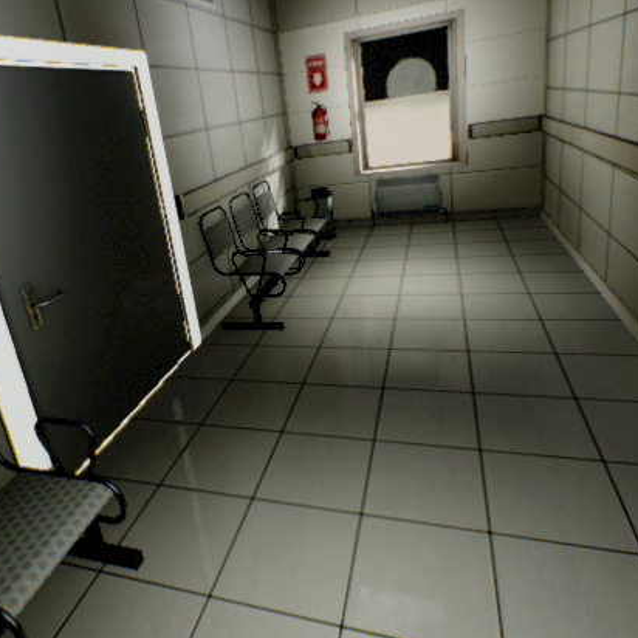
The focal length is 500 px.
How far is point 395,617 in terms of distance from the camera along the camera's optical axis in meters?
1.86

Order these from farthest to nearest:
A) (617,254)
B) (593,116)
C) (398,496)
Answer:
(593,116) > (617,254) > (398,496)

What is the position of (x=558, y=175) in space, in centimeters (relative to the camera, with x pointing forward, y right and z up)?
(538, 242, 151)

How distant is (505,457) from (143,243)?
93.8 inches

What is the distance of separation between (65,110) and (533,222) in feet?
17.6

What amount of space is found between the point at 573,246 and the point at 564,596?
370 cm

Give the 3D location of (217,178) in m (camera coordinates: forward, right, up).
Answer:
(4.20, -0.91, 1.25)

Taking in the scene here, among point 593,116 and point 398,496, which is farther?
point 593,116

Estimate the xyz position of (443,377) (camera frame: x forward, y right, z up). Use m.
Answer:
(3.22, 0.73, -0.33)

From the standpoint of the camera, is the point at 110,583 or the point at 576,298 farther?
the point at 576,298

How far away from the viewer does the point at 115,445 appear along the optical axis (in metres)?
2.81

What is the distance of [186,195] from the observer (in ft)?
11.9

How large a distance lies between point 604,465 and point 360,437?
1074mm

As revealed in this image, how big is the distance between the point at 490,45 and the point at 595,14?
1.95 meters

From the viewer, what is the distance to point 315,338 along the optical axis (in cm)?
386

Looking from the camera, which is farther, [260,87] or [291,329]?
[260,87]

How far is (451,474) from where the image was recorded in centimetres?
247

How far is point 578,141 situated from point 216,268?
126 inches

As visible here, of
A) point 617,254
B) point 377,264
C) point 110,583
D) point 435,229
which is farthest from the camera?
point 435,229

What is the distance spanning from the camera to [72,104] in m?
2.42

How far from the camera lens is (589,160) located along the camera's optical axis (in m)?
4.28

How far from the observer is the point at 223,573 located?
2.03 m

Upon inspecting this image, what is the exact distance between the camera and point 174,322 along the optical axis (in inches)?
139
